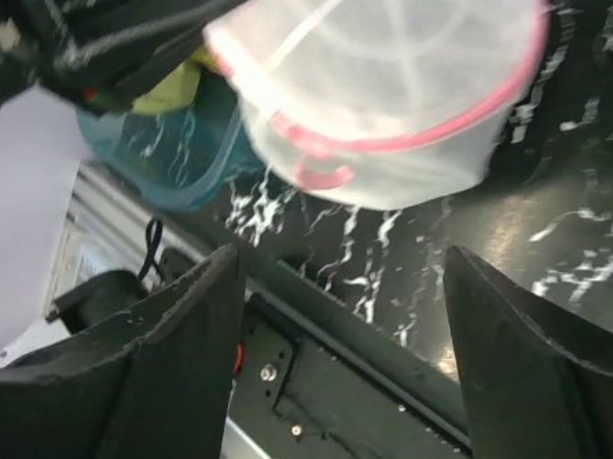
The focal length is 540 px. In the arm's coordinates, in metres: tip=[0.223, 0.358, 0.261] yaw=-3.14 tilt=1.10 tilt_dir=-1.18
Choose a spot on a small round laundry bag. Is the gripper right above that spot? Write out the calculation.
Small round laundry bag: at (384, 32)
Spot straight below the gripper: (572, 247)
Offset right in the picture ≈ -0.028 m
Offset up in the picture ≈ 0.094 m
Picture right, in the arm's axes = (cos(yaw), sin(yaw)) = (cos(-3.14), sin(-3.14)) = (-1.000, -0.002)
Picture up, in the arm's axes = (-sin(yaw), cos(yaw)) = (0.002, -1.000)
Move = offset right × picture right + offset up × picture up = -0.028 × (-1.000, -0.002) + 0.094 × (0.002, -1.000) = (0.028, -0.094) m
New position = tip + move = (0.223, 0.358) + (0.028, -0.094) = (0.251, 0.264) m
Length of the move = √(0.028² + (-0.094)²) = 0.098 m
Lined up (within 0.02 m)? 0.098 ≥ 0.02, so no
